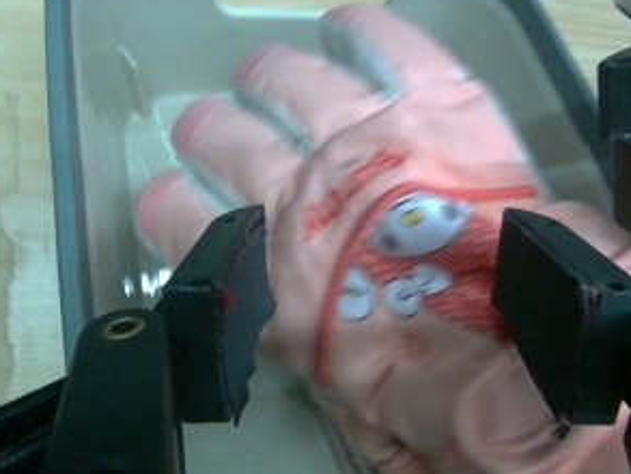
camera depth of the pink glove located at column 390, row 251 (centimetres):
11.8
viewer distance to the grey bin located at column 61, row 154 (centimetres):
12.5
Euclidean the grey bin located at column 61, row 154–the spot at column 106, row 20 (centimetres):
8.2
viewer distance to the spot at column 356, row 123 (centimetres):
12.9
which farther the spot at column 614, row 440 vs the spot at column 474, row 95:
spot at column 474, row 95
excess range of the spot at column 106, row 20 relative to the spot at column 160, row 182 (centimetres):
3.5
the spot at column 453, row 322 distance from lens (centimetres):
10.4
depth reading for the spot at column 194, row 397 (centimetres):
7.7
